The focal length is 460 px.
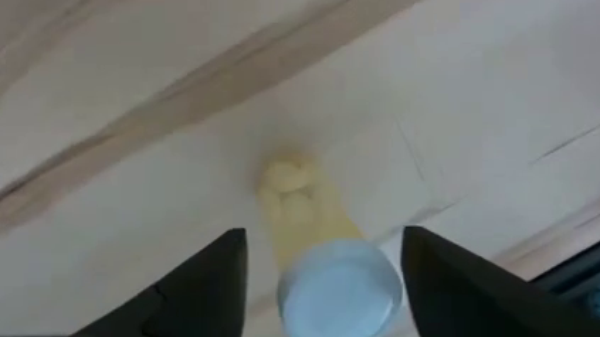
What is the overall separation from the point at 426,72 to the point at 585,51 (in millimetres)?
56

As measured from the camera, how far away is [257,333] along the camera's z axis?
0.172 meters

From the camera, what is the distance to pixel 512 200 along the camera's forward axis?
172 mm

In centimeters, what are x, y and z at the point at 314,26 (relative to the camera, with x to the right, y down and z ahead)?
(0.4, -4.1, 13.3)

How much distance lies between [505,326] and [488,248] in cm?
12.1

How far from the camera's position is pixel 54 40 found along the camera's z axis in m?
0.119

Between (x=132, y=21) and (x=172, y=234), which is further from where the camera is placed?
(x=172, y=234)

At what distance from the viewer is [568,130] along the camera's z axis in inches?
6.51

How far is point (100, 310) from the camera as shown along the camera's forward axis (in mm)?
154

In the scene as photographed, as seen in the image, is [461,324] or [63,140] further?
[63,140]

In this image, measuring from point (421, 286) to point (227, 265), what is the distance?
0.132 feet

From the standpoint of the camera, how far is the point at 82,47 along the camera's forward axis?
0.399ft

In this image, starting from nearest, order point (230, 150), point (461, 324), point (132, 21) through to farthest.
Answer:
point (461, 324) → point (132, 21) → point (230, 150)

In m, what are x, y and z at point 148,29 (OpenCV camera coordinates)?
(-0.041, -0.038, 0.123)

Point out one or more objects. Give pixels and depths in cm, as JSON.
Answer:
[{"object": "small pale yellow bottle", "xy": [322, 269], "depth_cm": 9.0}]

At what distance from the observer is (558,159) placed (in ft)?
0.556

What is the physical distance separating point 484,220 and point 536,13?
7.3 cm

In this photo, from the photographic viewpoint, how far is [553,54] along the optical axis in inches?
5.99
